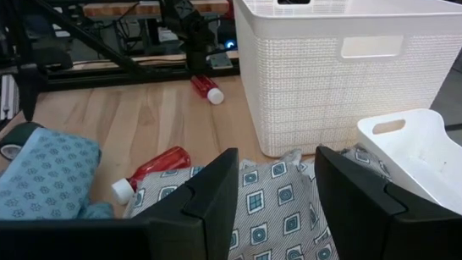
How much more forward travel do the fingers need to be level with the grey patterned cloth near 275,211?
4.6 in along the approach axis.
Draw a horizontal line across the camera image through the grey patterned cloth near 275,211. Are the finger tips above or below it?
The finger tips appear above the grey patterned cloth near 275,211 in the camera image.
